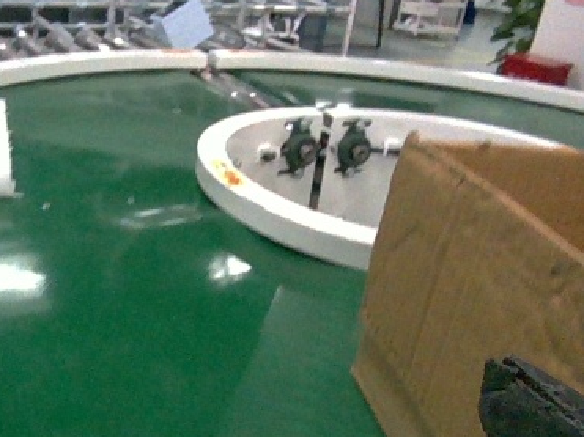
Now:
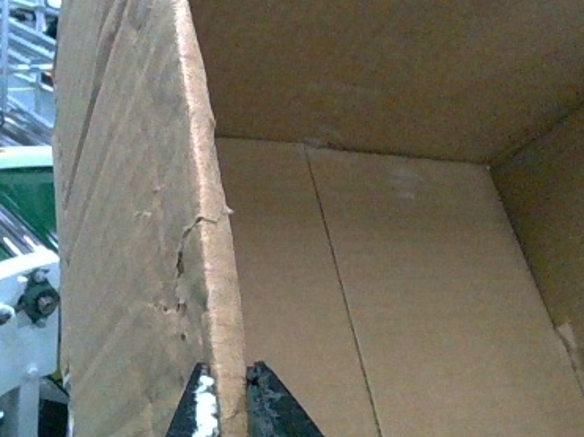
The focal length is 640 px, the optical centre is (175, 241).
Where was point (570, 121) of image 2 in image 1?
out of view
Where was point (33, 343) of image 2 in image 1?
[288, 191]
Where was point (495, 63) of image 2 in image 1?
out of view
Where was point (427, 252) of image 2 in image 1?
out of view
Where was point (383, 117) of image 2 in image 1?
out of view
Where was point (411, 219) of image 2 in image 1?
out of view
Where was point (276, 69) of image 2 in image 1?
out of view
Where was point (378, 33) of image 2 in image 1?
out of view
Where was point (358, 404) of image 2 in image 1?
out of view
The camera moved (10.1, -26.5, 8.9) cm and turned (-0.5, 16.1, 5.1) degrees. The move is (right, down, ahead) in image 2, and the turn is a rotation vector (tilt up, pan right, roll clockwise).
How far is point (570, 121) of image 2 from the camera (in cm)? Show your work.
Match in image 1: out of view, so can't triangulate
Depth ≈ 38.0 cm
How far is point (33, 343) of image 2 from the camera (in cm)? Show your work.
Match in image 1: (288, 191)
Lens distortion: small
With the camera's turn undone = (288, 191) rotated by (0.5, -16.1, -5.1) degrees = (102, 184)
Shift in y = 184 - 343 = -159 px
Pixels from centre = 184 - 241 = -57 px
Depth = (focal length · move down - pixels from centre · move ahead) / shift = (640 · (-26.5) - (-57) · 8.9) / (-159) = (-16960 - (-507.3)) / (-159) = -16452.7 / (-159) = 103.5 cm
